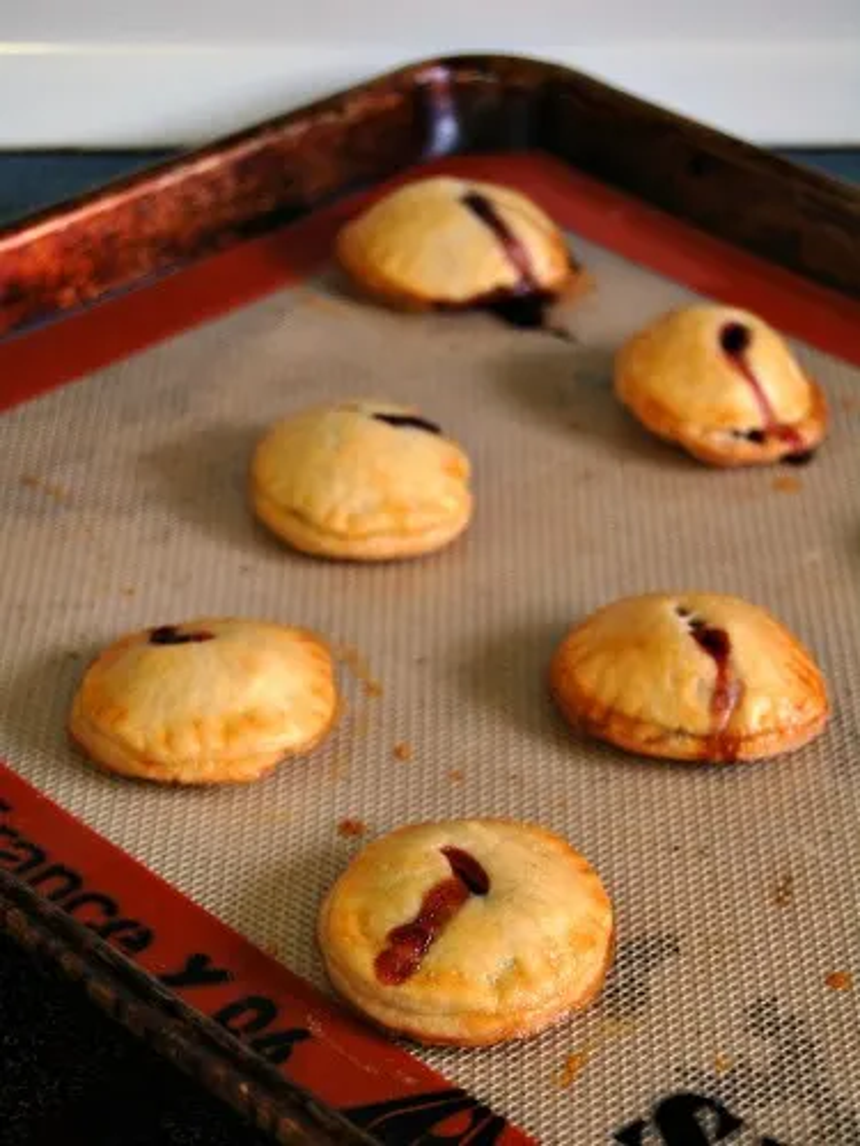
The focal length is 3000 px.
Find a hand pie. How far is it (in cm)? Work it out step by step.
Location: (466, 931)
Edge pixels: (319, 933), (611, 929)
Size in pixels = √((611 − 319)² + (933 − 929)²) = 292 px
Real size ≈ 6.7 cm
Depth = focal length × real size / size in pixels = 3000 × 6.7 / 292 = 68.8 cm
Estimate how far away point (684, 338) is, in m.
0.875
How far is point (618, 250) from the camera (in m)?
0.953
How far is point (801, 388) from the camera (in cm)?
87.4
